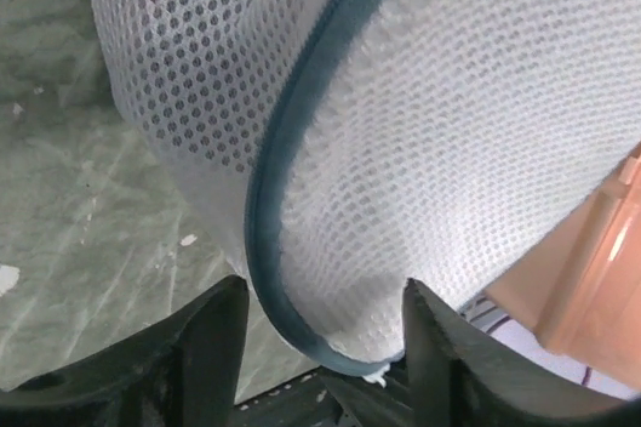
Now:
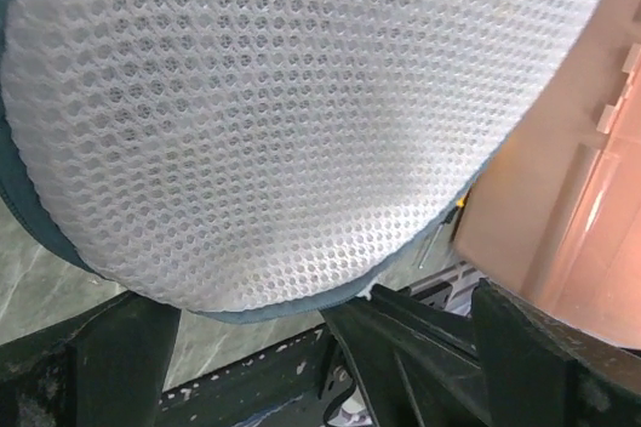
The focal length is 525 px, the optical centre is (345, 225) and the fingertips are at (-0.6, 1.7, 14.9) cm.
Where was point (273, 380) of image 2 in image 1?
[295, 408]
